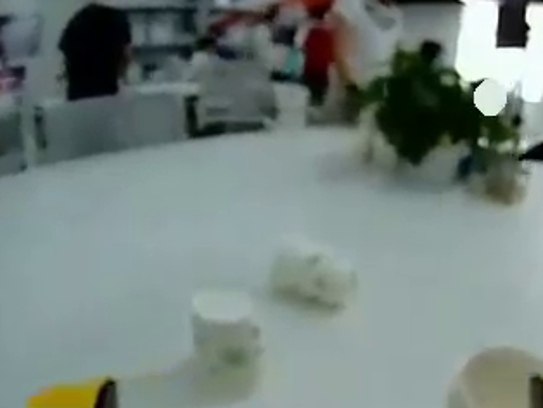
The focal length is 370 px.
Q: Guess how far the white table @ (70, 268) is from the lens.
[1] 46 cm
[2] 29 cm
[3] 19 cm
A: 1
Q: closer to camera: the potted green plant @ (424, 106) or pixel (173, 267)?
[1] pixel (173, 267)
[2] the potted green plant @ (424, 106)
A: 1
Q: The white table @ (70, 268) to pixel (504, 42), how far?
[1] 245 cm
[2] 391 cm
A: 1
Q: From the camera, how far is pixel (178, 132)?
[1] 114 cm
[2] 74 cm
A: 1
